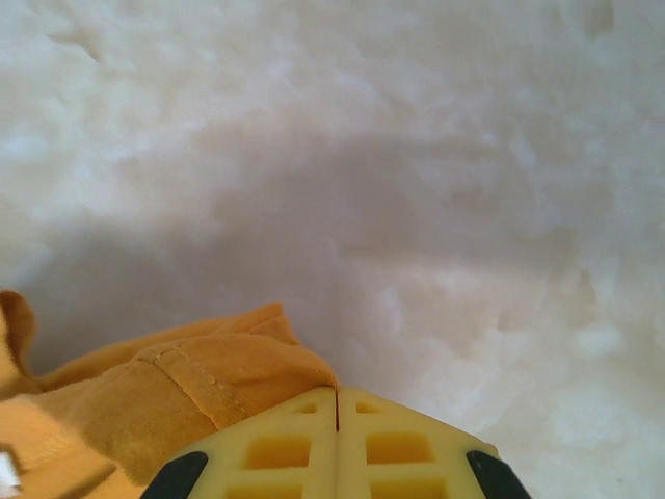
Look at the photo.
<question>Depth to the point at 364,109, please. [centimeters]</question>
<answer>17.0 centimeters</answer>
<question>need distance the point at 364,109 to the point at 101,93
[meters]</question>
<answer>0.118 meters</answer>
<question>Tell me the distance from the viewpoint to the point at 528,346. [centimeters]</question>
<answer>15.7 centimeters</answer>
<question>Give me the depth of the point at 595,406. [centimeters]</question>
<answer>15.3 centimeters</answer>
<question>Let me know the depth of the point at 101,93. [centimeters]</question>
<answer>18.2 centimeters</answer>
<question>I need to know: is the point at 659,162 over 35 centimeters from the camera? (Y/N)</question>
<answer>N</answer>
